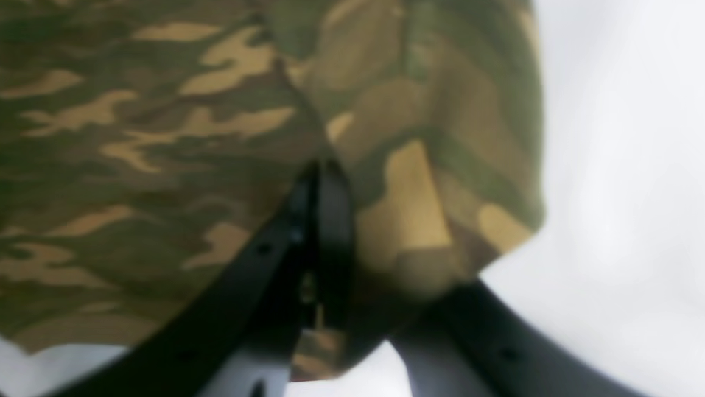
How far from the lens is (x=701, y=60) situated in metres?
0.13

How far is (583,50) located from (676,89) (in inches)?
1.24

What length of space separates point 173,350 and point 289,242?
1.34 inches

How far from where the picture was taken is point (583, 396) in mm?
51

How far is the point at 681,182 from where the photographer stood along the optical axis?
0.13 meters

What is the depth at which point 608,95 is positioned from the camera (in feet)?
0.45

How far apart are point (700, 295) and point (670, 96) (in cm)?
6.5

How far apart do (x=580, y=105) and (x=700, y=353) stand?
0.09m

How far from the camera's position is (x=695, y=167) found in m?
0.13

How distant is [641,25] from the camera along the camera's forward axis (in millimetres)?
136

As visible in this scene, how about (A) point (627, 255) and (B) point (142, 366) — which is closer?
(B) point (142, 366)

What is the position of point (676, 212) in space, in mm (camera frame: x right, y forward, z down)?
(105, 130, 5)

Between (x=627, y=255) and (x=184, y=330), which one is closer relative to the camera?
(x=184, y=330)

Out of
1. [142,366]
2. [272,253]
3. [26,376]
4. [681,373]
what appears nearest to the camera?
[142,366]

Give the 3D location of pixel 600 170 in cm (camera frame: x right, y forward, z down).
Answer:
(8.4, 13.8, -0.9)

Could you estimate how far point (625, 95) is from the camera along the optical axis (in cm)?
13.7

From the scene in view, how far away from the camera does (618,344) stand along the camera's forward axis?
0.13 meters

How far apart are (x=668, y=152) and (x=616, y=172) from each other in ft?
0.05

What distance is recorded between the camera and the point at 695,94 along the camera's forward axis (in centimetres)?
13.0

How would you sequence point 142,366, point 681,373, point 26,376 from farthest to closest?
1. point 26,376
2. point 681,373
3. point 142,366

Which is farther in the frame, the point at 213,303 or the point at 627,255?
the point at 627,255

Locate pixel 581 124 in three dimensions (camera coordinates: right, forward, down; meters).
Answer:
(0.079, 0.140, -0.025)

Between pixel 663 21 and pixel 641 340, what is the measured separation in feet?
0.34
